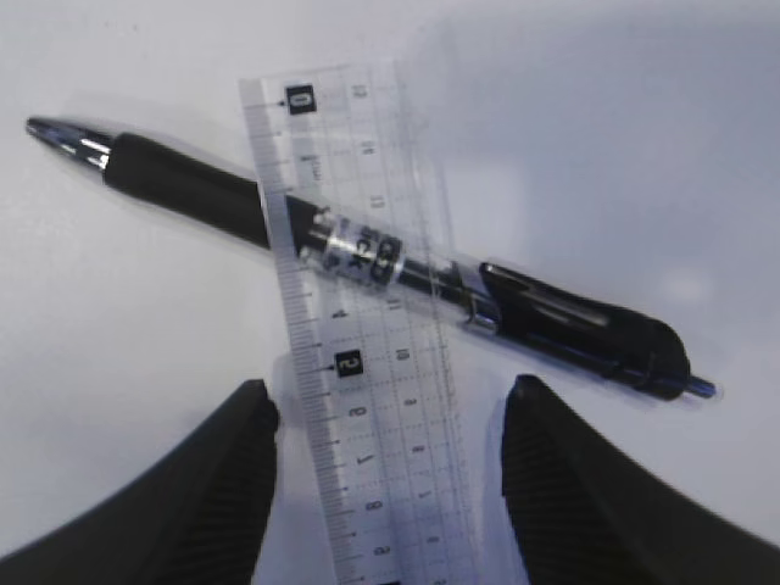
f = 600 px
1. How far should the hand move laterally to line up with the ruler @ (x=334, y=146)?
Left by 1.0cm.
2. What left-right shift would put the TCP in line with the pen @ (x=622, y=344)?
Right by 5.0cm.
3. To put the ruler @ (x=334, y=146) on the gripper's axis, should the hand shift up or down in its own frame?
Up.
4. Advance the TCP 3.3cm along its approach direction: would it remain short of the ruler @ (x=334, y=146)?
No.
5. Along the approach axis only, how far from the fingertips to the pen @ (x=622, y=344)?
Approximately 0.8cm.
